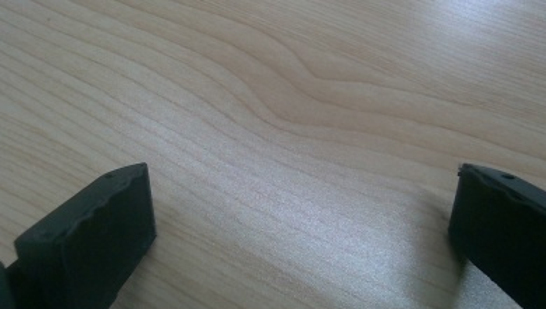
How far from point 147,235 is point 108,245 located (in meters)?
0.02

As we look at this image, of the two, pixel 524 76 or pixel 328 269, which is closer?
pixel 328 269

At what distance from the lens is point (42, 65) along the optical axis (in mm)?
128

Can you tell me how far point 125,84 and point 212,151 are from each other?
49 millimetres

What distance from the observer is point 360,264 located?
0.302ft

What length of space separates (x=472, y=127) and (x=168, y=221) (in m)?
0.11

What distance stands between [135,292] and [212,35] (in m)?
0.10

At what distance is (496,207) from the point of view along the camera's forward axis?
6.9 centimetres

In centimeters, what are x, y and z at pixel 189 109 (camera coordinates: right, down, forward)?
(-3.2, -1.7, 11.7)

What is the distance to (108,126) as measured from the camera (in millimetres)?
114

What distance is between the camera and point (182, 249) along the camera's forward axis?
94 mm

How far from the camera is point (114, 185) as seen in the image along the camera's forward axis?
0.229ft

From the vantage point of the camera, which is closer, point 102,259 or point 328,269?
point 102,259

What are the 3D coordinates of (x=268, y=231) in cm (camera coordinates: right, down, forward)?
(-0.2, 2.4, 9.7)

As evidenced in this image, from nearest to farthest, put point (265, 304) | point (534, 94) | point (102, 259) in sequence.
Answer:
point (102, 259), point (265, 304), point (534, 94)

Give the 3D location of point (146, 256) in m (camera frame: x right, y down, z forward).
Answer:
(-0.039, 0.031, 0.093)

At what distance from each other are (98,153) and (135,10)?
0.248 feet

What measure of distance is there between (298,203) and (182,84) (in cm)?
6.7

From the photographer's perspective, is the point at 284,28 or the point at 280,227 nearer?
the point at 280,227

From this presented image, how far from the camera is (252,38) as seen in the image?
13.4 centimetres

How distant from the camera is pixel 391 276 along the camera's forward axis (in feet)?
0.30

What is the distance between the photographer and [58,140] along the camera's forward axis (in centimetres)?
11.1

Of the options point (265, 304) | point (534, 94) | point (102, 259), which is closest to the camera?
point (102, 259)
